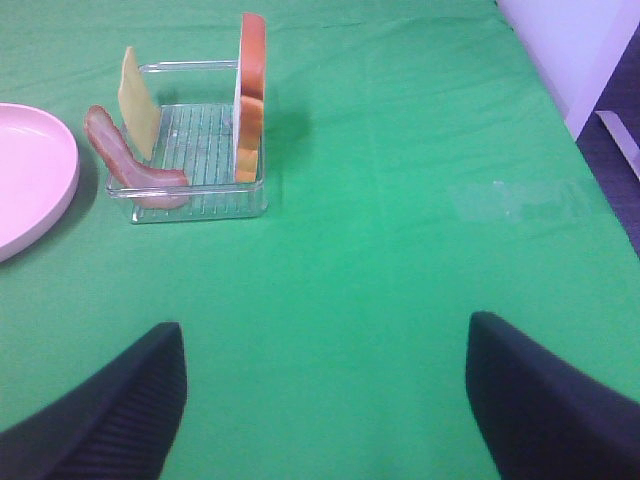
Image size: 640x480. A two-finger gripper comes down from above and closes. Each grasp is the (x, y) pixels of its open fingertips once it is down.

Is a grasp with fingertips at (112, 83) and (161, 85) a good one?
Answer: Yes

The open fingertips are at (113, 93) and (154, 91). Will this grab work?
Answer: Yes

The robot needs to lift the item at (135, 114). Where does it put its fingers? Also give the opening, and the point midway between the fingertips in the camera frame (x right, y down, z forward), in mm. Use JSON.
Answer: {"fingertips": [[109, 95], [157, 96]], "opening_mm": 47, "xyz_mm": [-184, -125, 498]}

